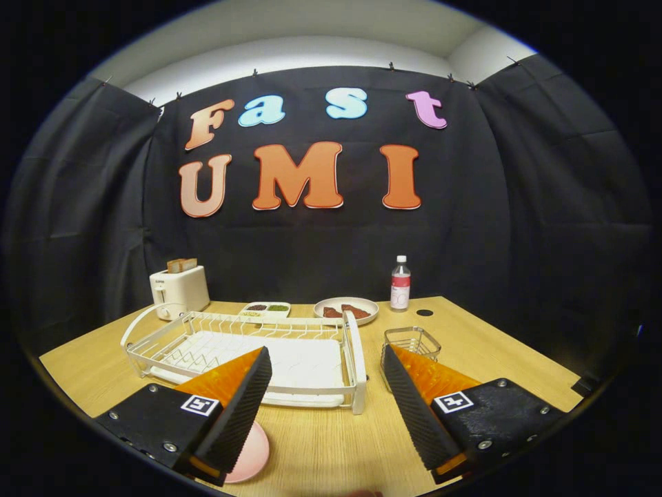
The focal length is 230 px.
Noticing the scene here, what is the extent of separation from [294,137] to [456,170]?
67.1 centimetres

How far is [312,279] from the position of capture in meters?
0.815

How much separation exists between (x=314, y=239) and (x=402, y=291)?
0.367 meters

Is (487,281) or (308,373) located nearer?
(308,373)

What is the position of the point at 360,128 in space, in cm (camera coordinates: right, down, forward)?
(12.2, -55.0, 77.9)

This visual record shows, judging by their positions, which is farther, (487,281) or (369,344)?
(487,281)

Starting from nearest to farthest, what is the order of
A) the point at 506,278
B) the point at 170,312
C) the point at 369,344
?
the point at 369,344
the point at 170,312
the point at 506,278

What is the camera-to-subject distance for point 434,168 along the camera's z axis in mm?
780

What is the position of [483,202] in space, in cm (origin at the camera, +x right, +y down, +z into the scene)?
(62.5, -22.3, 76.0)

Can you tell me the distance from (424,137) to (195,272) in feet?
3.380

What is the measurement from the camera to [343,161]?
2.588 feet

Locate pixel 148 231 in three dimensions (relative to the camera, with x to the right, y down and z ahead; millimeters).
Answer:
(-854, -104, 805)

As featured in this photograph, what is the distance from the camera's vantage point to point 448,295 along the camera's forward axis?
0.806 metres

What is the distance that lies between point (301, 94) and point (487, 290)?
1.268 metres

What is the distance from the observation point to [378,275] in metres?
0.808

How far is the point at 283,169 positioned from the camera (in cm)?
79.4

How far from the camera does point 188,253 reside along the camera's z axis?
82.5cm

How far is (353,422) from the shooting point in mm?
205

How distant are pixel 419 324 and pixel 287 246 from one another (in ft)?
1.765

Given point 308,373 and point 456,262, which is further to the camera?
point 456,262

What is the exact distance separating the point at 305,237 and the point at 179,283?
0.462 m

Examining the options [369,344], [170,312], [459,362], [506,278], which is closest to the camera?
[459,362]

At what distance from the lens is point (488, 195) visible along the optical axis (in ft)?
2.474
